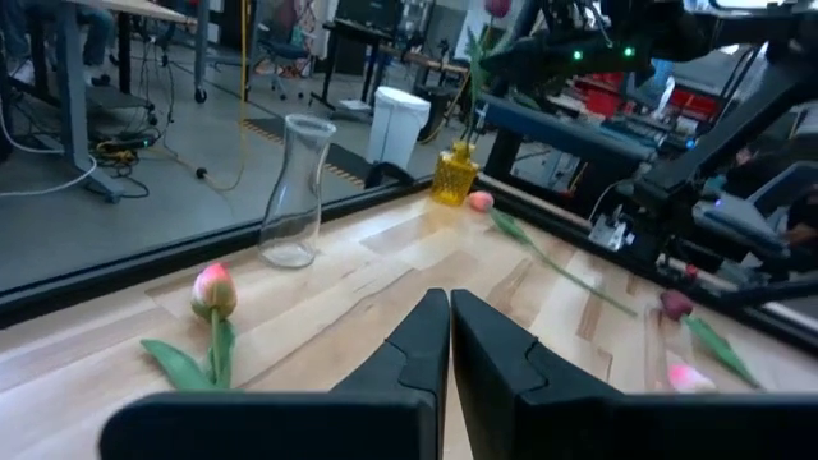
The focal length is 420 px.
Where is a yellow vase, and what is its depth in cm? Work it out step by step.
Position in the image: (455, 170)
Edge pixels: (444, 204), (465, 143)
Size in pixels = √((465 - 444)² + (204 - 143)²) = 65 px
Physical size ≈ 10.7 cm
Depth = focal length · physical size / size in pixels = 420 · 10.7 / 65 = 69.1 cm
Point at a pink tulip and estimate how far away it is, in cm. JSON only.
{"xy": [214, 288], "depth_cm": 31.1}
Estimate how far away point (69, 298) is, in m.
0.293
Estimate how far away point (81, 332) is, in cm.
27.8
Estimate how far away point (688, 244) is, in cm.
93.6
